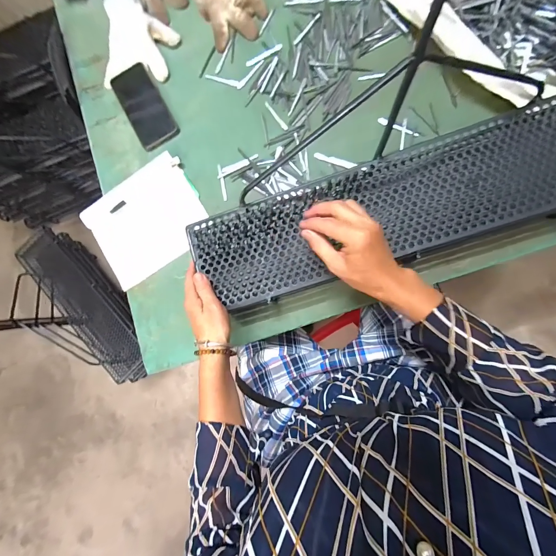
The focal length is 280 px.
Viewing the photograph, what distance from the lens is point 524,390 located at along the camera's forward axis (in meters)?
0.27

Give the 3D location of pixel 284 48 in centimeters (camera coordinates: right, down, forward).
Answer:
(1.1, -41.9, 50.9)

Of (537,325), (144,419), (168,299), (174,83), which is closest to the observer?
(168,299)

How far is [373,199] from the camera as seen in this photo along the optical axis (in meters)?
0.39

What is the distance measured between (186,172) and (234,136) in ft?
0.35

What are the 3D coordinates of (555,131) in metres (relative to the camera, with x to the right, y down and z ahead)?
(0.370, -0.195, 0.371)

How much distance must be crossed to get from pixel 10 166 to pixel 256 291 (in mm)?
1021

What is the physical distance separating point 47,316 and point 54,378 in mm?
374

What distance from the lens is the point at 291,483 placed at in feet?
0.80

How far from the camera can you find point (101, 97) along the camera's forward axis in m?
0.53

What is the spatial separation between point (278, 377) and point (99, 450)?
1.11 meters

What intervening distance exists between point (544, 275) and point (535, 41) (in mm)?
809

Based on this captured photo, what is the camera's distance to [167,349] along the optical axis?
1.556 ft

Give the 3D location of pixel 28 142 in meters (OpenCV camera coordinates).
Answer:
(-0.786, -0.428, 0.880)

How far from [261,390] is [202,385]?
16.4 cm

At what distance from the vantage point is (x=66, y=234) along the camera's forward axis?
108.0 centimetres

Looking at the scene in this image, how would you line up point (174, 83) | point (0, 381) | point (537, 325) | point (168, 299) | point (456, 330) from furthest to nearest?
point (0, 381) > point (537, 325) > point (174, 83) > point (168, 299) > point (456, 330)

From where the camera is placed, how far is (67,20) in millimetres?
579

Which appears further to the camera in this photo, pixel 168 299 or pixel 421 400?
pixel 168 299

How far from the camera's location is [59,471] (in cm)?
113.4

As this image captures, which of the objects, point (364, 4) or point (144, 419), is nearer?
point (364, 4)

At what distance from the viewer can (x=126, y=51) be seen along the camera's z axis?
0.53 meters

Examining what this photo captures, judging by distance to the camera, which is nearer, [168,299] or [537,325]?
[168,299]
